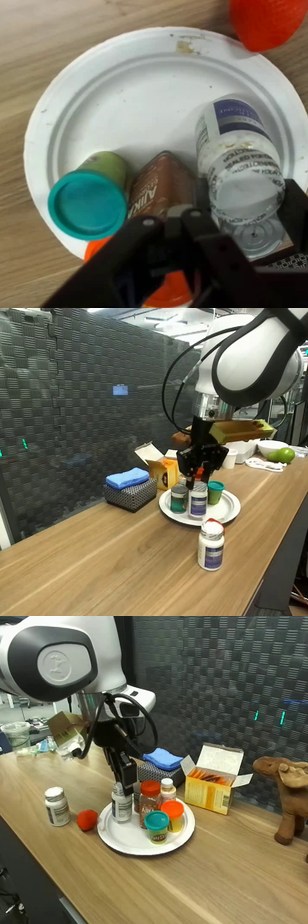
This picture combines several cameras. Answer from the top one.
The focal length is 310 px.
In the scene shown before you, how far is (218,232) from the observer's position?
0.111 metres

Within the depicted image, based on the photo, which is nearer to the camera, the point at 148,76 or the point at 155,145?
the point at 148,76

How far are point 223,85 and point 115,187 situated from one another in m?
0.105

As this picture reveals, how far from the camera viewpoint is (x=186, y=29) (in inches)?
7.65

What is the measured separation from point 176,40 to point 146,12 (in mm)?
32

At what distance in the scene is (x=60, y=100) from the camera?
8.50 inches

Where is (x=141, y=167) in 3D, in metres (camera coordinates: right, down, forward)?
(-0.010, 0.011, 0.260)

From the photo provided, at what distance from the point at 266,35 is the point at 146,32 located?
0.237 feet

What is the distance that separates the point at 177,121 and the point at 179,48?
5.9 cm

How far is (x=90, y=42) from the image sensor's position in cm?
22.0

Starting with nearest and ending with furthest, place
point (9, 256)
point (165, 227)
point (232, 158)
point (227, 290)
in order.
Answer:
point (227, 290) < point (165, 227) < point (232, 158) < point (9, 256)

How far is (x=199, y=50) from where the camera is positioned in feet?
0.653

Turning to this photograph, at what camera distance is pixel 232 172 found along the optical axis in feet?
0.509

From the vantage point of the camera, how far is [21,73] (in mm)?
231

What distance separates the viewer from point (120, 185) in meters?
0.215

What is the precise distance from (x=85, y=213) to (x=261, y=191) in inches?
4.67

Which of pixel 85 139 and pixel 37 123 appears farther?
pixel 85 139

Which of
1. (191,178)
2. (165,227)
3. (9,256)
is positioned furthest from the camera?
(9,256)

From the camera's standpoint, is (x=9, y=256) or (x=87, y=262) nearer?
(x=87, y=262)

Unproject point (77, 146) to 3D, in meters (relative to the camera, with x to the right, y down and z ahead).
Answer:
(-0.057, -0.006, 0.248)

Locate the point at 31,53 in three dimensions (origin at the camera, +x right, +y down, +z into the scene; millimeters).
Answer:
(-83, -68, 224)

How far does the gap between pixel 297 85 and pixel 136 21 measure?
125 millimetres

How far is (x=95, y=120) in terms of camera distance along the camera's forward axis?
24.0 cm
